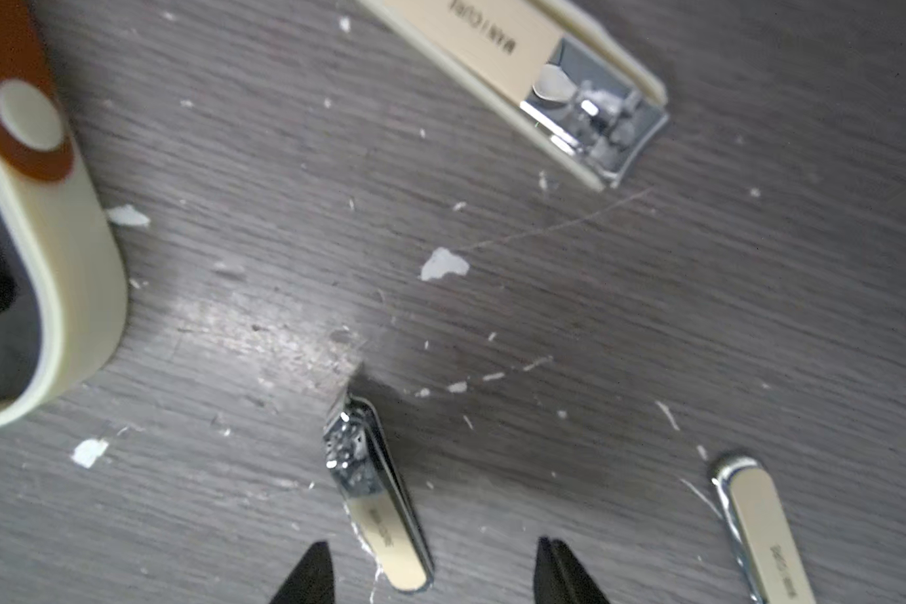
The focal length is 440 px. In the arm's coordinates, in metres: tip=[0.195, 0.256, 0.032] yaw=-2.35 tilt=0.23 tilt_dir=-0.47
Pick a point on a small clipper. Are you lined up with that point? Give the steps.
Small clipper: pixel (375, 498)
Going straight down, the gripper lands at: (461, 494)
Offset right in the picture ≈ -0.022 m
Offset up in the picture ≈ -0.001 m
Picture right, in the arm's axes = (cos(yaw), sin(yaw)) = (cos(-2.35), sin(-2.35)) = (-0.703, -0.711)
Picture up, in the arm's axes = (-sin(yaw), cos(yaw)) = (0.711, -0.703)
Move = offset right × picture right + offset up × picture up = -0.022 × (-0.703, -0.711) + (-0.001) × (0.711, -0.703) = (0.015, 0.016) m
Goal = tip + move = (0.195, 0.256) + (0.015, 0.016) = (0.210, 0.272) m
Length of the move = √(0.015² + 0.016²) = 0.022 m
Lined up (within 0.02 m)? 0.022 ≥ 0.02, so no
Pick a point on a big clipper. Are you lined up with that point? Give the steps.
Big clipper: pixel (479, 40)
Going straight down, the gripper lands at: (461, 494)
Offset right in the picture ≈ 0.003 m
Offset up in the picture ≈ 0.096 m
Picture right, in the arm's axes = (cos(yaw), sin(yaw)) = (cos(-2.35), sin(-2.35)) = (-0.703, -0.711)
Picture up, in the arm's axes = (-sin(yaw), cos(yaw)) = (0.711, -0.703)
Move = offset right × picture right + offset up × picture up = 0.003 × (-0.703, -0.711) + 0.096 × (0.711, -0.703) = (0.066, -0.070) m
Goal = tip + move = (0.195, 0.256) + (0.066, -0.070) = (0.261, 0.186) m
Length of the move = √(0.066² + (-0.070)²) = 0.096 m
Lined up (within 0.02 m)? 0.096 ≥ 0.02, so no
